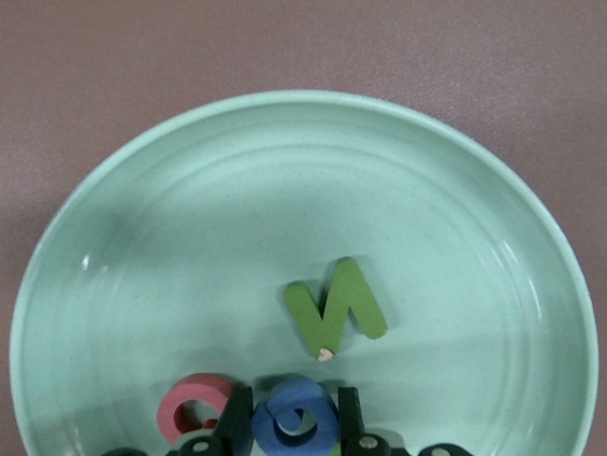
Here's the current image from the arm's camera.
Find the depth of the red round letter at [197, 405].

16.3 cm

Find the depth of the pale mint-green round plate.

15.0 cm

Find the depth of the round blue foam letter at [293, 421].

14.9 cm

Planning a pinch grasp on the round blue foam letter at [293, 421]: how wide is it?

3.2 cm

